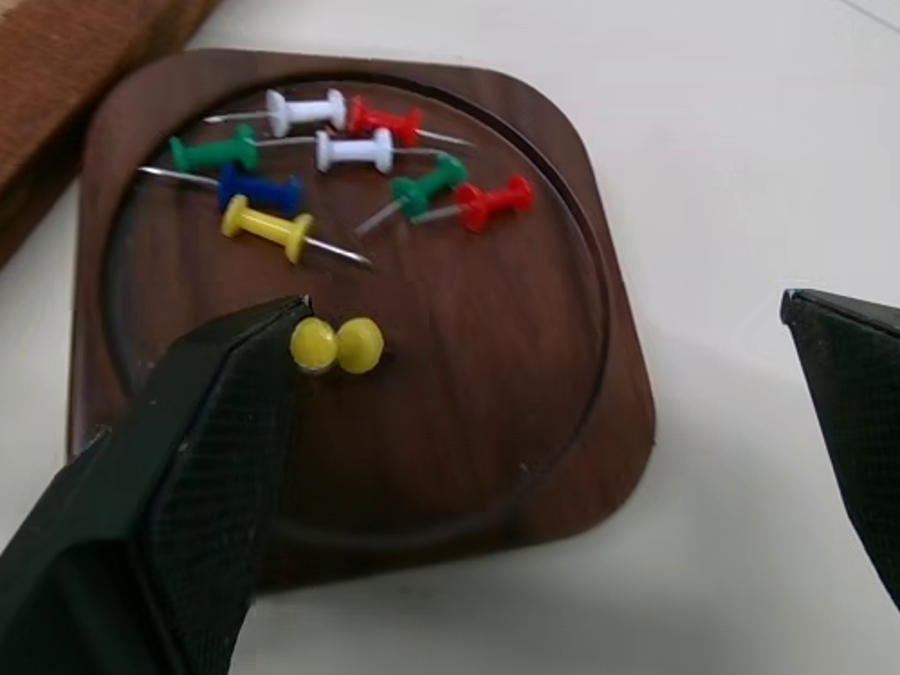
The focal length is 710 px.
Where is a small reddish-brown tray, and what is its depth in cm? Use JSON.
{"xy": [500, 428], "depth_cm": 12.1}
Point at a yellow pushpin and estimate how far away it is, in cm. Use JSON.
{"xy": [361, 338], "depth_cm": 11.5}
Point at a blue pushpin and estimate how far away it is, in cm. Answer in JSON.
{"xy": [264, 194], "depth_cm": 12.1}
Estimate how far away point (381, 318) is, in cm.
12.3
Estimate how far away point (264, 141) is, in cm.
12.7
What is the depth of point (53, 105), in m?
0.11
